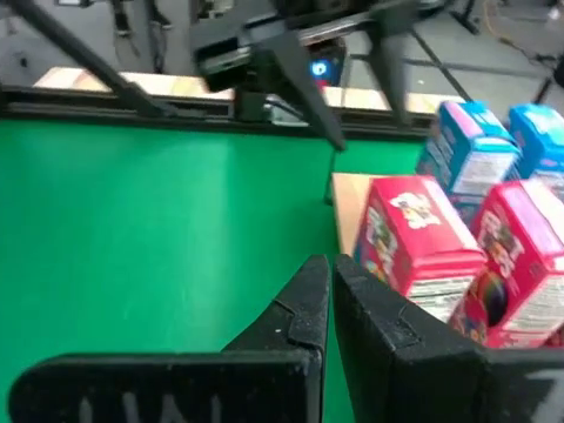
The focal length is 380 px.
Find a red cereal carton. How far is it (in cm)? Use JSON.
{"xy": [416, 246], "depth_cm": 19.9}
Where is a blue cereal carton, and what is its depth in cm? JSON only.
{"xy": [471, 153], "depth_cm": 28.7}
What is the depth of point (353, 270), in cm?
9.2
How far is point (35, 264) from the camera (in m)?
0.362
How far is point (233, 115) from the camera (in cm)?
56.7
